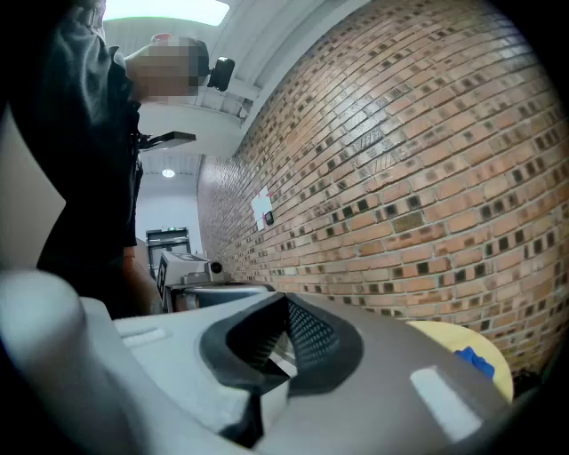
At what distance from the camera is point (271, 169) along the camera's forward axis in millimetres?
1001

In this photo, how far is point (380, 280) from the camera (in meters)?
0.478

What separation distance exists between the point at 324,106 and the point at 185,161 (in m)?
5.983

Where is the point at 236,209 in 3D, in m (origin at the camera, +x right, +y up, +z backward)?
(-0.613, 0.210, -1.609)

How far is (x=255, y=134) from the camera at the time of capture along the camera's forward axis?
117.2 cm

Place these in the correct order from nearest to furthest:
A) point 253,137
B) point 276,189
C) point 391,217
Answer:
1. point 391,217
2. point 276,189
3. point 253,137

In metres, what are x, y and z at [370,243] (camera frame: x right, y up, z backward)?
(0.356, -0.075, -0.514)

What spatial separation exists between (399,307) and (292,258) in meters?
0.665

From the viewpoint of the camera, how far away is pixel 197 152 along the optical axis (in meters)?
1.395

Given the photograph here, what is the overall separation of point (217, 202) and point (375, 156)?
2.581m

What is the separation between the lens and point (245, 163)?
1.355m

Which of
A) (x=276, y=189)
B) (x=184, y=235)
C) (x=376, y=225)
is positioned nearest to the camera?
(x=376, y=225)

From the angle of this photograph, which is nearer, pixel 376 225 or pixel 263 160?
pixel 376 225

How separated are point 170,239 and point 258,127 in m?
5.934

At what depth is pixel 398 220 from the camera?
0.421m

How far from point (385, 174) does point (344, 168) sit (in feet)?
0.621

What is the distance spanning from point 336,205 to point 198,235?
6.094m

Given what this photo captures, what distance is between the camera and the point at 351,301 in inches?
22.93

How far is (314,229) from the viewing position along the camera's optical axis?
0.741 metres

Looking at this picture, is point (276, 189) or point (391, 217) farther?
point (276, 189)

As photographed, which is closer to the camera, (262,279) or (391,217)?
(391,217)

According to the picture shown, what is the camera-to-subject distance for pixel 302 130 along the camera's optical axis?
732 millimetres

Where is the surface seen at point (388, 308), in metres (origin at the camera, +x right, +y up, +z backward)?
(0.441, -0.359, -0.446)
